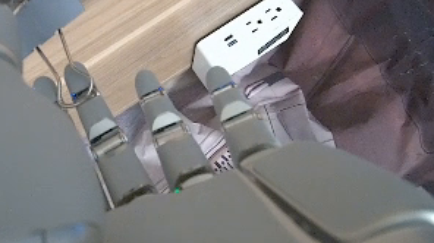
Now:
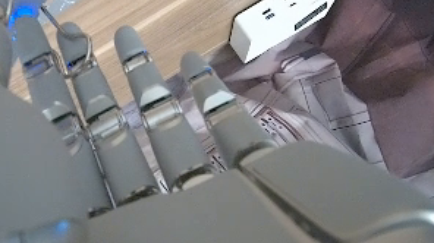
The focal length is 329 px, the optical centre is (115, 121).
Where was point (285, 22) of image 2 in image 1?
[247, 48]
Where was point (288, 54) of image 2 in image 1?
[252, 80]
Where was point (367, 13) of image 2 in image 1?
[327, 36]
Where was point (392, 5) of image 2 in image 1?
[351, 27]
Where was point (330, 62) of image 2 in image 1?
[294, 87]
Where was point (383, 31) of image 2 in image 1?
[343, 54]
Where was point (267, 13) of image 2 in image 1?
[229, 40]
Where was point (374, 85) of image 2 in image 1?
[338, 111]
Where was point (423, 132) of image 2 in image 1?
[387, 159]
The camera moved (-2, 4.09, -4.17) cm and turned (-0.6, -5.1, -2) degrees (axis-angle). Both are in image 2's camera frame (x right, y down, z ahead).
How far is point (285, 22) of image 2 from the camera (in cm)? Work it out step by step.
Same point in image 1: (247, 48)
Lens distortion: small, but non-square pixels can throw off triangulation
Depth by eye ≈ 46.4 cm
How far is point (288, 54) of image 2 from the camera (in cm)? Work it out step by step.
Same point in image 1: (252, 80)
Lens distortion: small, but non-square pixels can throw off triangulation
Depth by eye ≈ 50.8 cm
